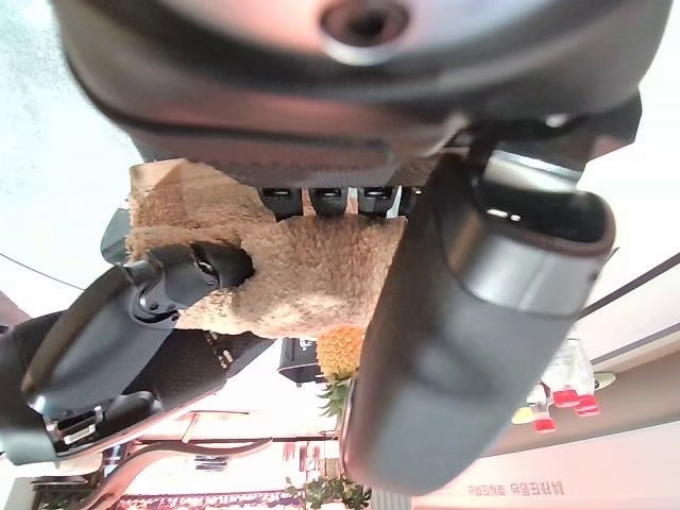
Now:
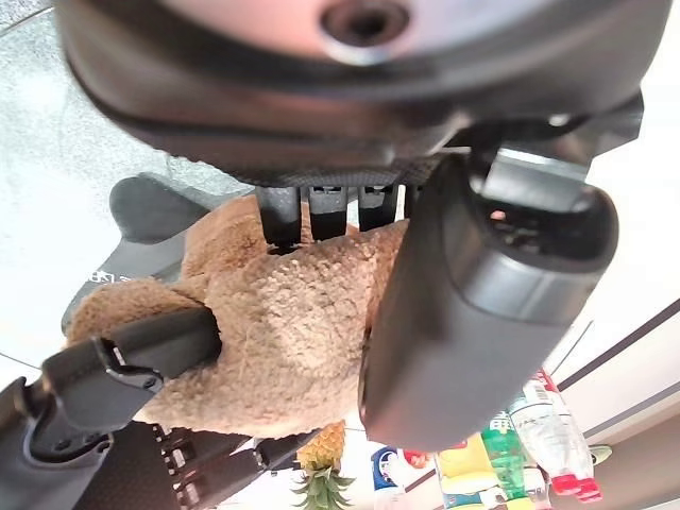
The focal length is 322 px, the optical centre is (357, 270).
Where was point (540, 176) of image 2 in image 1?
moved
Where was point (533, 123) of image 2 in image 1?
on the gripper
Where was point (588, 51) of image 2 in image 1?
on the gripper
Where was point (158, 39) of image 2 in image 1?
on the gripper
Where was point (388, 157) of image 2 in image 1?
on the gripper
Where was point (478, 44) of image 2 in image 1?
on the gripper
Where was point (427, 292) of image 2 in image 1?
on the gripper
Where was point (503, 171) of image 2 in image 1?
moved
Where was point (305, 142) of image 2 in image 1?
on the gripper
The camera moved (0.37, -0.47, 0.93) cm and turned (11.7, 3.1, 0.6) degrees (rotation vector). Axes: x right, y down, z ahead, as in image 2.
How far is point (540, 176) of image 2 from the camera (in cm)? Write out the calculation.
Match in image 1: it moved, so can't triangulate
Depth by eye ≈ 5.6 cm
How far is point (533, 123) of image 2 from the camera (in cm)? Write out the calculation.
Match in image 1: it moves with the camera, so can't triangulate
Depth by eye ≈ 5.3 cm
